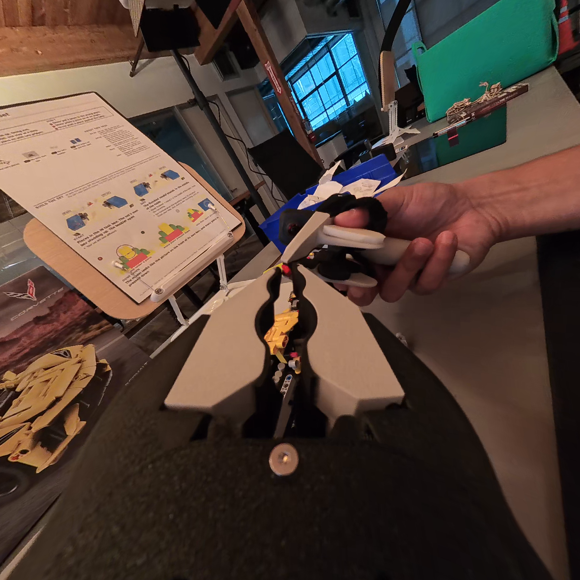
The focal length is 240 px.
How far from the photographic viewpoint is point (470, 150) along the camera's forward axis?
0.590m

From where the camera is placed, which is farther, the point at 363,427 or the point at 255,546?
the point at 363,427

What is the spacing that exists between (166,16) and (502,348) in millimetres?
991

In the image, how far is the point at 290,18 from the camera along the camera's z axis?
4.315 meters

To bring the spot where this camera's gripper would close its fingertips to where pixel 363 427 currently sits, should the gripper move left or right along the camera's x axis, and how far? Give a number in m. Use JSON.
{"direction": "right", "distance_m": 0.018}

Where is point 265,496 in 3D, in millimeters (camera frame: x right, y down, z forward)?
(-5, 38, 45)

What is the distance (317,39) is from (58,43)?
4451 mm

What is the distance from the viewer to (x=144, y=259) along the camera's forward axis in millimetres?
452

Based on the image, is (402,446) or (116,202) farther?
(116,202)

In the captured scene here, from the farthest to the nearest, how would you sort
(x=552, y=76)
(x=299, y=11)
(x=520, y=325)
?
(x=299, y=11) → (x=552, y=76) → (x=520, y=325)

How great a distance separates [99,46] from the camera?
10.453ft

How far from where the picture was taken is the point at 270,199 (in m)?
4.915

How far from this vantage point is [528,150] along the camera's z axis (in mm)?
440

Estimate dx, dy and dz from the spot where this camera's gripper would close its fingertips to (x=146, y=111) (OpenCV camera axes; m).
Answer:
(-2.138, -2.651, 3.477)

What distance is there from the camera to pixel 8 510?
299mm

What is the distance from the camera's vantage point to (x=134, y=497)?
44 mm

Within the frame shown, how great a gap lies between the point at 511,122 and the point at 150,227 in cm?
88.9

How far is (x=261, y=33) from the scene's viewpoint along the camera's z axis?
3546 mm

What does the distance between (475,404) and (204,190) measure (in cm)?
59.8

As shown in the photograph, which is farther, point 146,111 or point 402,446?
point 146,111

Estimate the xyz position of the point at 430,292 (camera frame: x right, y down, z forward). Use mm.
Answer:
(120, 2, 208)

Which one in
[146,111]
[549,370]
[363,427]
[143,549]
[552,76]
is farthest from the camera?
[146,111]

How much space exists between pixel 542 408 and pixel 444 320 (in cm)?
10.2

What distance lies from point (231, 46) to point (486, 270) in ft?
21.075

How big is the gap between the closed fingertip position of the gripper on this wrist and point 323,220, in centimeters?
5.2

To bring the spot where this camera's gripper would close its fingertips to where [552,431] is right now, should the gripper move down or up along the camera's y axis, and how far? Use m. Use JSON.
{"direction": "down", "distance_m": 0.100}

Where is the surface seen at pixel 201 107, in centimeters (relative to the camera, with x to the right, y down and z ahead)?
(-26.2, -54.4, 72.4)
